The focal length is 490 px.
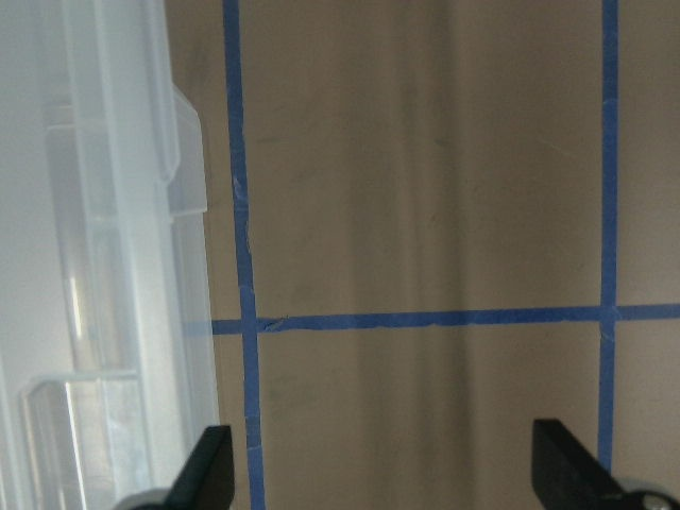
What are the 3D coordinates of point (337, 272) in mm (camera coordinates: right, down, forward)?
(-3, 12, 326)

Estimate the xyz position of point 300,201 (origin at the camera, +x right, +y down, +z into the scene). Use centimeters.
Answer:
(-2.7, -3.5, 32.1)

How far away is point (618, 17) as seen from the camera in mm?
308

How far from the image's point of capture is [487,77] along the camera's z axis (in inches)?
12.31

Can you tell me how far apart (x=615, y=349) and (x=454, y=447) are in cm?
12.7

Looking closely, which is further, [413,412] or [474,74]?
[413,412]

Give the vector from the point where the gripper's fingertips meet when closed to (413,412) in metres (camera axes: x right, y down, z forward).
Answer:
(0.037, 0.049, 0.175)

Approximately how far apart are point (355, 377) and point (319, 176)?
0.136 m

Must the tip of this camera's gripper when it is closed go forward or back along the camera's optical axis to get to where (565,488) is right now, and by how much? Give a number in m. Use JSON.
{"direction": "back", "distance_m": 0.037}

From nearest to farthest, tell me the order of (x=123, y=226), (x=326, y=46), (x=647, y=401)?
(x=123, y=226) < (x=326, y=46) < (x=647, y=401)

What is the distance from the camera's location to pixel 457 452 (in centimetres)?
33.8

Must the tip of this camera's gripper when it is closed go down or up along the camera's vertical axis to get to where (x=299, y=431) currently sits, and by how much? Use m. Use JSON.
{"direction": "down", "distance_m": 0.063}

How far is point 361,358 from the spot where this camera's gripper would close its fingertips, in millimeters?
172

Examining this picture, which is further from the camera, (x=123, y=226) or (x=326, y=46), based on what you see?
(x=326, y=46)

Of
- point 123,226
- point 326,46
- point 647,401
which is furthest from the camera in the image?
point 647,401

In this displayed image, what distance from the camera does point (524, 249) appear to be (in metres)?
0.324

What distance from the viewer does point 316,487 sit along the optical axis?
34.1cm

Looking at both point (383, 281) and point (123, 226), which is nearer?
point (123, 226)

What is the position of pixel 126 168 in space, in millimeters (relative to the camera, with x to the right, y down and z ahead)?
(-92, -37, 211)

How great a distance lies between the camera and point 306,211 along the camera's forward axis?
12.68 inches

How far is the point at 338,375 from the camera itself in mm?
333

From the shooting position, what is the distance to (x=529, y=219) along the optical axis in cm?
32.2

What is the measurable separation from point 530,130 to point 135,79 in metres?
0.234

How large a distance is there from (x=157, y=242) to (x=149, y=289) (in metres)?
0.021

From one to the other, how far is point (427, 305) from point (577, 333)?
10.2 centimetres

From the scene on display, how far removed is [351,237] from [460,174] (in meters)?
0.081

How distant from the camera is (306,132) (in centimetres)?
31.7
